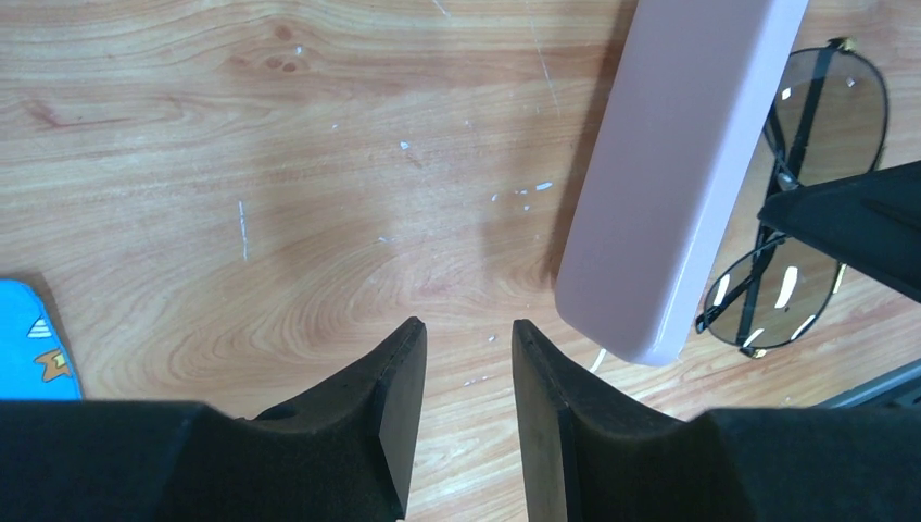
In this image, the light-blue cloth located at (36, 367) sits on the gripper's left.
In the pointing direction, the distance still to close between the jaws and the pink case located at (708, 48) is 8 cm.
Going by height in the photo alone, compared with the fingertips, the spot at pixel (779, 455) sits lower.
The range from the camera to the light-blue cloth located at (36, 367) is 16 cm.
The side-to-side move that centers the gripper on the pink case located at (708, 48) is 8 cm right.
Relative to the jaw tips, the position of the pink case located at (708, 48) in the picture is higher.
